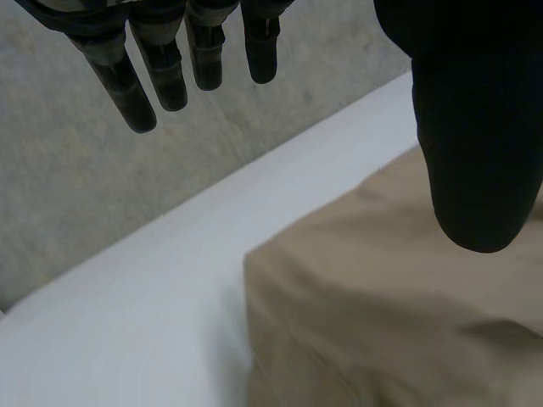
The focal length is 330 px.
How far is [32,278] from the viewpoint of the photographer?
2.124 feet

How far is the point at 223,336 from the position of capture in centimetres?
27.9

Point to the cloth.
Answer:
[390, 289]

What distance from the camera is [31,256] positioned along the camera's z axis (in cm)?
63.9

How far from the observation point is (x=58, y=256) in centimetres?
65.6

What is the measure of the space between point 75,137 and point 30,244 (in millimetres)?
224

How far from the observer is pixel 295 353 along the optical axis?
232 millimetres

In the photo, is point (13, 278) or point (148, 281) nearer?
point (148, 281)

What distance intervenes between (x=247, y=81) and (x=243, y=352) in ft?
2.000

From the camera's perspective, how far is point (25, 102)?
58.4 cm

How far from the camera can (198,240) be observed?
0.495 meters

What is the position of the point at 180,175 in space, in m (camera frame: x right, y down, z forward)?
(-0.197, -0.065, 0.715)

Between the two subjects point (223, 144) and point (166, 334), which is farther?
point (223, 144)

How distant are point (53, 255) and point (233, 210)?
394 mm

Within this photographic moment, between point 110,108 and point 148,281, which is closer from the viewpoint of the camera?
point 148,281

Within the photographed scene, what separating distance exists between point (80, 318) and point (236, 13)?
0.632 metres

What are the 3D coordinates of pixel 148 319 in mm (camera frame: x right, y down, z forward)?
(-134, 122, 358)

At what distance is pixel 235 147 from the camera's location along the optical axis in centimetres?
74.9
